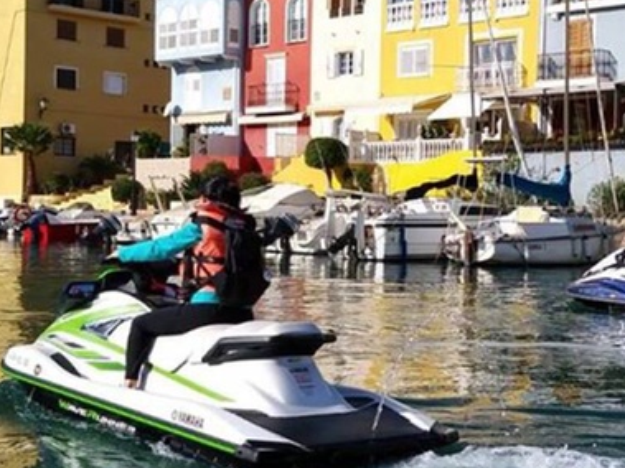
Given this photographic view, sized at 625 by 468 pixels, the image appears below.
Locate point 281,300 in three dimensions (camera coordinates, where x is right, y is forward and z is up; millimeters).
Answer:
(-602, 25641, -1308)

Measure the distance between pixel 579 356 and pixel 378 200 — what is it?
85.9 ft

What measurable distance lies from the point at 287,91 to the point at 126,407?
5267 cm

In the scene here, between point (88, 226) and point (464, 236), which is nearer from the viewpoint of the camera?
point (464, 236)

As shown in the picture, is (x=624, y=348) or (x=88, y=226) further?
(x=88, y=226)

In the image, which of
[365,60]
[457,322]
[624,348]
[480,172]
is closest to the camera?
[624,348]

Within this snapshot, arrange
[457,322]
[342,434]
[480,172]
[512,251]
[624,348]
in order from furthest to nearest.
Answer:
1. [480,172]
2. [512,251]
3. [457,322]
4. [624,348]
5. [342,434]

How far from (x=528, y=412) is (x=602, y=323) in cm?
833

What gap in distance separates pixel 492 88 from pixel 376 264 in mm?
16405

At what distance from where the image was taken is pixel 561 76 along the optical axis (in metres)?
48.8

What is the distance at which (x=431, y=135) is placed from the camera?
2113 inches

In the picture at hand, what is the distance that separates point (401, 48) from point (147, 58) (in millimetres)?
24882

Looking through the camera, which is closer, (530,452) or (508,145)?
(530,452)

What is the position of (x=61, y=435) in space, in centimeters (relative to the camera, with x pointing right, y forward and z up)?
(-204, 1090, -165)

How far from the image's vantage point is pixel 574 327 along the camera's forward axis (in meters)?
19.5

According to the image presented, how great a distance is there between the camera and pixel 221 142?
62598mm

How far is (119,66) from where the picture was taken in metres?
76.2

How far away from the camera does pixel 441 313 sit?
22360 mm

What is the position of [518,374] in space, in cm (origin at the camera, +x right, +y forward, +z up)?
(230, 1438, -158)

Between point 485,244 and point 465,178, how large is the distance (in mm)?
10660

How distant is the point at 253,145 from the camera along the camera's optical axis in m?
64.4

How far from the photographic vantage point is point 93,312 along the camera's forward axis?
11.4 metres

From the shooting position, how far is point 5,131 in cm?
7039
